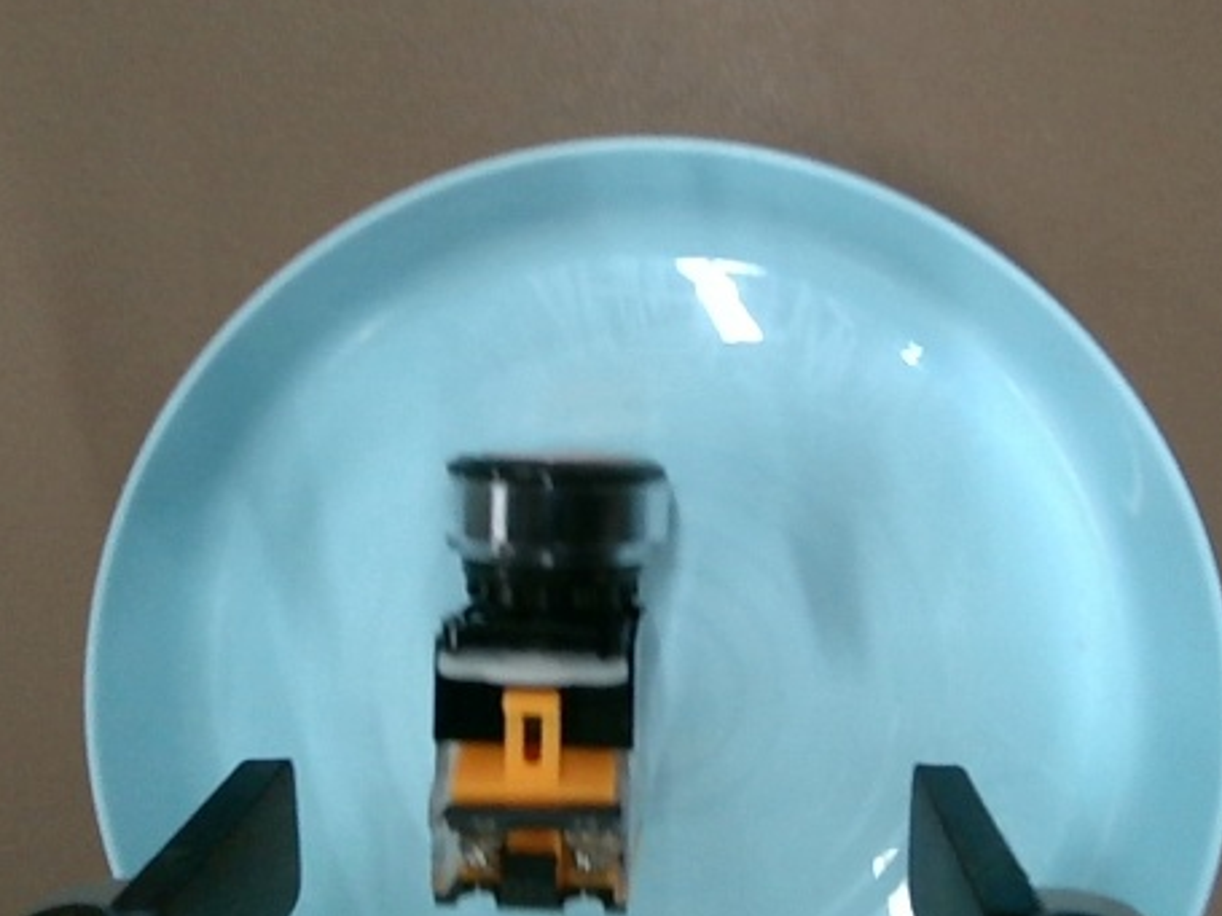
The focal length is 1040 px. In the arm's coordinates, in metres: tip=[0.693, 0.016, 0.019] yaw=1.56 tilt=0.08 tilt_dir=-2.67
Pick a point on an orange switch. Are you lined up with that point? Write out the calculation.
Orange switch: at (541, 699)
Where the gripper would land: (603, 821)
Offset right in the picture ≈ -0.007 m
Offset up in the picture ≈ 0.023 m
Picture right, in the arm's axes = (cos(yaw), sin(yaw)) = (cos(1.56), sin(1.56)) = (0.011, 1.000)
Picture up, in the arm's axes = (-sin(yaw), cos(yaw)) = (-1.000, 0.011)
Move = offset right × picture right + offset up × picture up = -0.007 × (0.011, 1.000) + 0.023 × (-1.000, 0.011) = (-0.023, -0.007) m
New position = tip + move = (0.693, 0.016) + (-0.023, -0.007) = (0.670, 0.009) m
Length of the move = √((-0.023)² + (-0.007)²) = 0.024 m
Lined up (within 0.02 m)? 0.024 ≥ 0.02, so no
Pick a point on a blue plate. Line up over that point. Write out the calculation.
Blue plate: at (984, 498)
Where the gripper would land: (603, 821)
Offset right in the picture ≈ 0.064 m
Offset up in the picture ≈ 0.049 m
Picture right, in the arm's axes = (cos(yaw), sin(yaw)) = (cos(1.56), sin(1.56)) = (0.011, 1.000)
Picture up, in the arm's axes = (-sin(yaw), cos(yaw)) = (-1.000, 0.011)
Move = offset right × picture right + offset up × picture up = 0.064 × (0.011, 1.000) + 0.049 × (-1.000, 0.011) = (-0.048, 0.065) m
New position = tip + move = (0.693, 0.016) + (-0.048, 0.065) = (0.645, 0.081) m
Length of the move = √((-0.048)² + 0.065²) = 0.081 m
Lined up before the move (within 0.02 m)? 0.081 ≥ 0.02, so no
